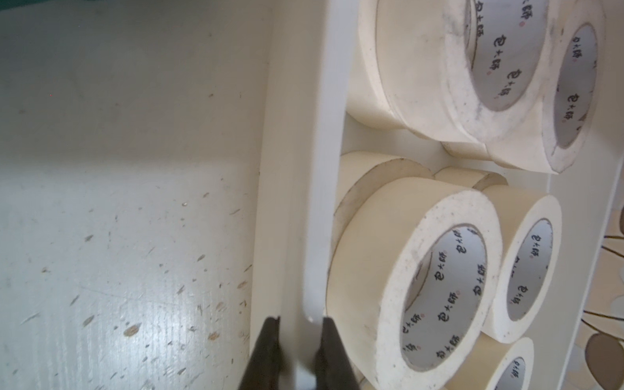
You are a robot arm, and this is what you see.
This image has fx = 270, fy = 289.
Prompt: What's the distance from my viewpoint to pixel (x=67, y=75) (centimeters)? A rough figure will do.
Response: 10 cm

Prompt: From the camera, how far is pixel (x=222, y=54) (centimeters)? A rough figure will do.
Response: 13 cm

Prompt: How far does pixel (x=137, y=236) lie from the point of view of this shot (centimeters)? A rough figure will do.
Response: 13 cm

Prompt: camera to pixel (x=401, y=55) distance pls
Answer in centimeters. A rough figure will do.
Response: 12 cm

